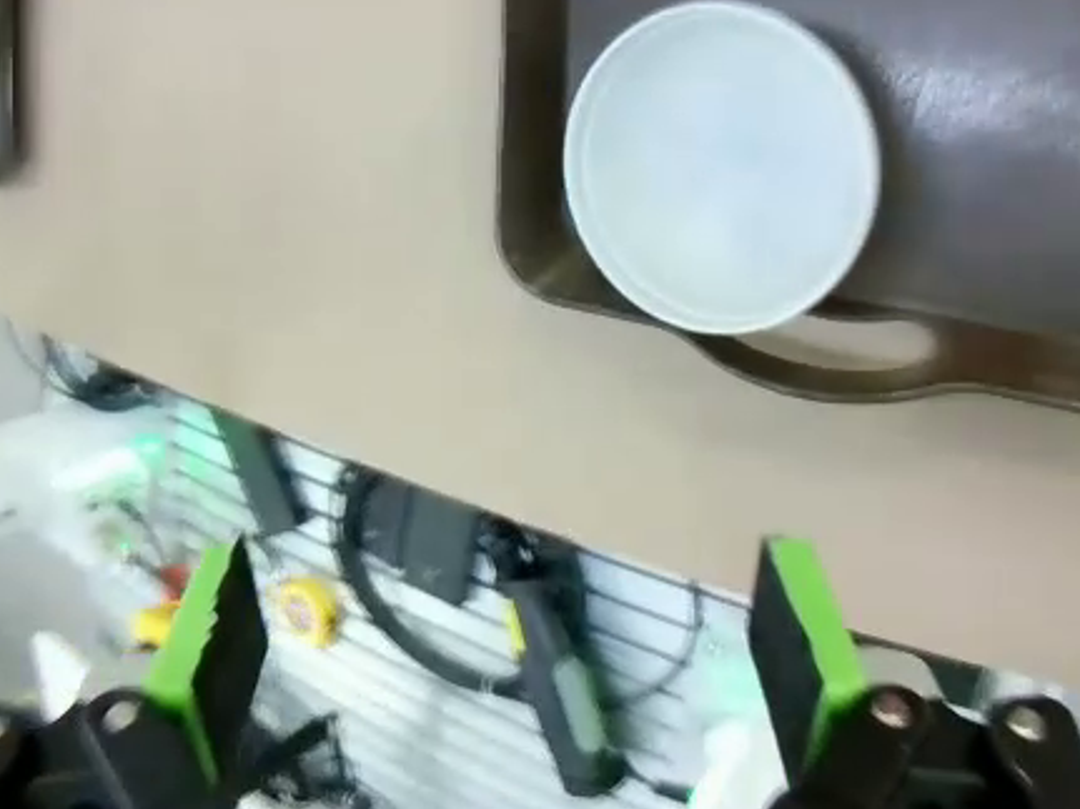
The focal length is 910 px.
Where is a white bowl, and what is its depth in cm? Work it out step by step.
Position in the image: (722, 161)
Opposite edges: (721, 1), (721, 334)
Size in pixels = 334 - 1 = 333 px
Physical size ≈ 11.4 cm
Distance = focal length · physical size / size in pixels = 910 · 11.4 / 333 = 31.2 cm
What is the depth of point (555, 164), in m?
0.392
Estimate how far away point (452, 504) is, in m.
0.652
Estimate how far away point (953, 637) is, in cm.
32.6
